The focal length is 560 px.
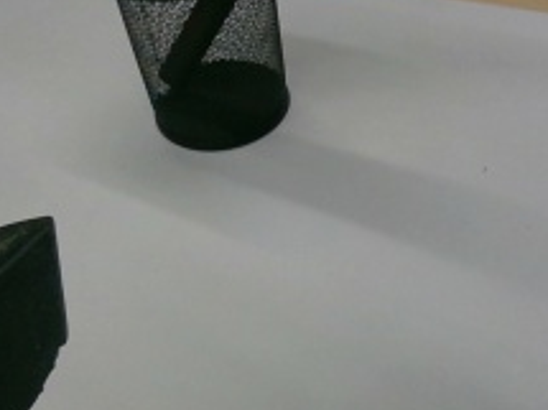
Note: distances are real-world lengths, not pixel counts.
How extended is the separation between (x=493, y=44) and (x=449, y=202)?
14.3 cm

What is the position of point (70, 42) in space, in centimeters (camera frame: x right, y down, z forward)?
(-15.2, -12.2, 41.4)

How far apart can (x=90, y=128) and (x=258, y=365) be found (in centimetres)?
19.3

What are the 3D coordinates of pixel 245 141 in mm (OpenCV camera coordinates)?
(-16, -36, 315)

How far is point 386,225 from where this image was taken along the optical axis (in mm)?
268

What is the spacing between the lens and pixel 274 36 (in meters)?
0.294

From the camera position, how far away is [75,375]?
23.3 cm

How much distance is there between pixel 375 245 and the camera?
0.261 metres

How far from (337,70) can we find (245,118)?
8.6 centimetres

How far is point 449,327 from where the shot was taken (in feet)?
0.754

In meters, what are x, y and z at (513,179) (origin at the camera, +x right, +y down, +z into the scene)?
(0.122, -0.013, 0.279)

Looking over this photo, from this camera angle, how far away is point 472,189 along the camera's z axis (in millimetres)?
278

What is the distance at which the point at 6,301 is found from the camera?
2.81 inches

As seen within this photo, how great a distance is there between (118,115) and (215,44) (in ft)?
0.358

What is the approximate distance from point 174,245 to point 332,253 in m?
0.078

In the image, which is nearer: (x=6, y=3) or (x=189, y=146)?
(x=189, y=146)

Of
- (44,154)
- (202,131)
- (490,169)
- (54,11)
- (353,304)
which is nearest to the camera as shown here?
(353,304)

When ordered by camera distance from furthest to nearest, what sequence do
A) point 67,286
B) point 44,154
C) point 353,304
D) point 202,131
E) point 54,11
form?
point 54,11, point 44,154, point 202,131, point 67,286, point 353,304

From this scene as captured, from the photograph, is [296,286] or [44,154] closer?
[296,286]

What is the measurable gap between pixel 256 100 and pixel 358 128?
0.061 metres

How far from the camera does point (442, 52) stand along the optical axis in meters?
0.357

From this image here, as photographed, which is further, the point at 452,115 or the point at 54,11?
the point at 54,11

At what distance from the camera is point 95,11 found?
17.42 inches
